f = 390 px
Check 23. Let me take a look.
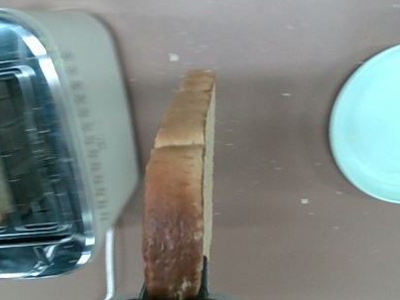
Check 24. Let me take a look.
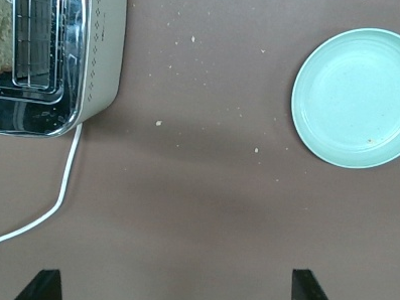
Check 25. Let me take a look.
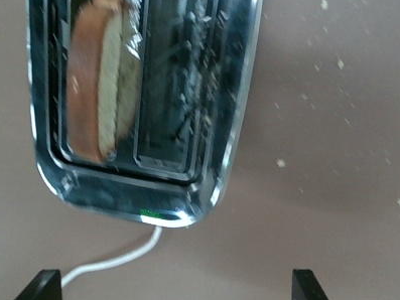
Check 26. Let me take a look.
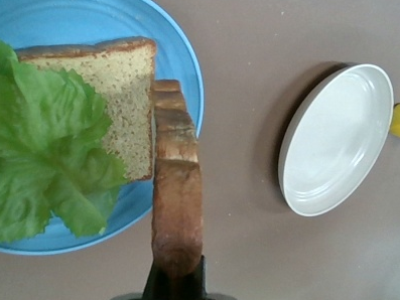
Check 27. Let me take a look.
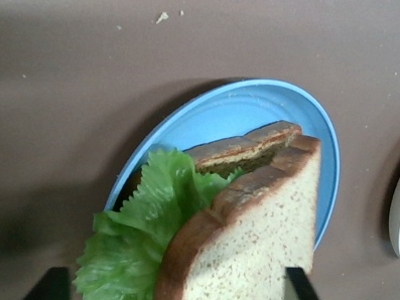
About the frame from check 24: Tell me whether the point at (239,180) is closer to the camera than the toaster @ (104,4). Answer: No.
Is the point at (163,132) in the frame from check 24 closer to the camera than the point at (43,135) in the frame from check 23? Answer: No.
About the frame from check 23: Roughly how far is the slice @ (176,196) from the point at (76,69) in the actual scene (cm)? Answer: 25.4 centimeters.
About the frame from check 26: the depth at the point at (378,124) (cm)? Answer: 53.1 centimeters.
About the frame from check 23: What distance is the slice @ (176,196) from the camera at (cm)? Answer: 11.5 centimeters.
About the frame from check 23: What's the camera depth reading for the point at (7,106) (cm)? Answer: 33.7 centimeters.
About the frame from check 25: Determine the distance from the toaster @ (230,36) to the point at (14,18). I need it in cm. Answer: 32.0 centimeters.
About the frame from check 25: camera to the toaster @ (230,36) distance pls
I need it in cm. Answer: 24.1 centimeters.
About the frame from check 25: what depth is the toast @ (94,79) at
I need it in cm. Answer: 21.9 centimeters.
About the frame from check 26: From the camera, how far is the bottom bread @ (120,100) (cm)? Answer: 27.1 centimeters.
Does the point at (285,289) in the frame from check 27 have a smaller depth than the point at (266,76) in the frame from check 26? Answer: Yes.
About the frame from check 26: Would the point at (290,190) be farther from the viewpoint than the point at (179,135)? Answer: Yes.
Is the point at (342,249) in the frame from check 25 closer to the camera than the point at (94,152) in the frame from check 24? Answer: Yes.
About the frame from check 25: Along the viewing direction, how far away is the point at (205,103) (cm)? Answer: 26.2 centimeters.
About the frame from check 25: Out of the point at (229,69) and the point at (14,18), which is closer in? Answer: The point at (229,69).
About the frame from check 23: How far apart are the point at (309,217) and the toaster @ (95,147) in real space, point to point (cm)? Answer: 31.1 centimeters.
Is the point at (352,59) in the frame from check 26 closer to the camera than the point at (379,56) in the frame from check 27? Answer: No.
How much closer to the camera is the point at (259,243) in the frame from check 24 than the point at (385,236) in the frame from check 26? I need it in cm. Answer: 14.3 centimeters.
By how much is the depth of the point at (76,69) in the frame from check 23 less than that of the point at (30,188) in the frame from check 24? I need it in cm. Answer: 29.0 centimeters.
